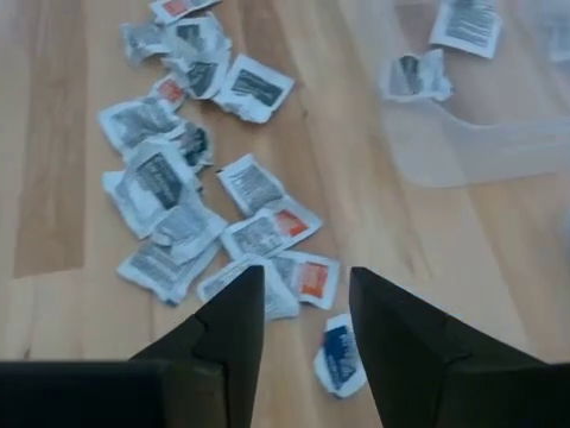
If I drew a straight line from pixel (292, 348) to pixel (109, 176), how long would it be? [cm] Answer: approx. 16.0 cm
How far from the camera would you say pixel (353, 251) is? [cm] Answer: approx. 24.9 cm
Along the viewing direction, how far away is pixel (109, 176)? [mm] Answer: approx. 249 mm
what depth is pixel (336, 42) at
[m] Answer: approx. 0.319 m
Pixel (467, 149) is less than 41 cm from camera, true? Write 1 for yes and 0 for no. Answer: 1
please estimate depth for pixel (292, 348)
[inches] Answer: approx. 8.9 in
